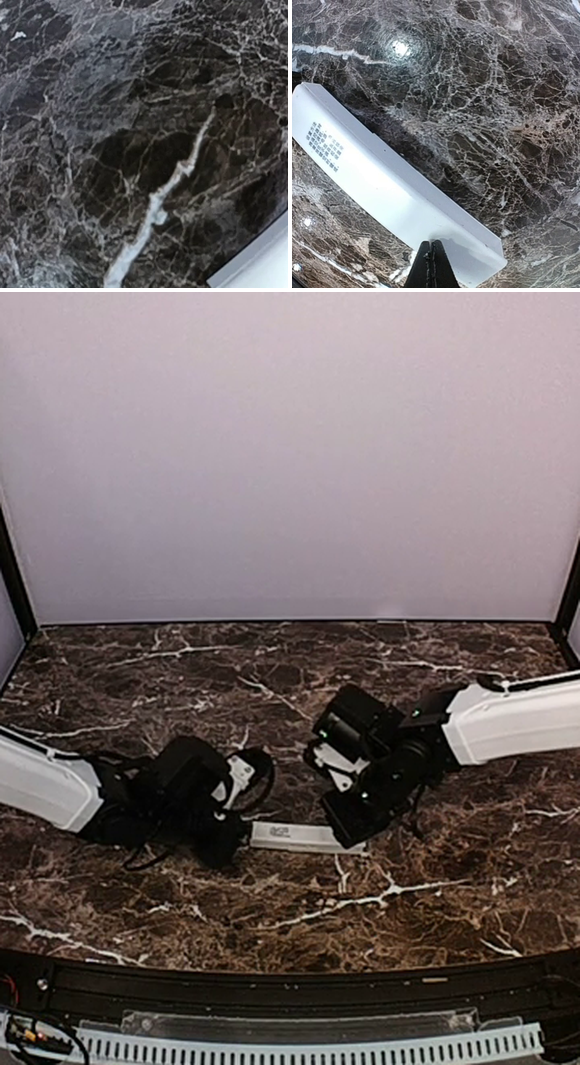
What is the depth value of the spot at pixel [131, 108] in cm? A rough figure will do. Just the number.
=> 12
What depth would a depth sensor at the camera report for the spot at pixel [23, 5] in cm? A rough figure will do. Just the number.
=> 13
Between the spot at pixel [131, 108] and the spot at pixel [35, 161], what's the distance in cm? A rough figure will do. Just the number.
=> 4
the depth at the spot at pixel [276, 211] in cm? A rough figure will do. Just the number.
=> 10
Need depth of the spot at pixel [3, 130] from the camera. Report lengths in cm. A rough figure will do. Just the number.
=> 12
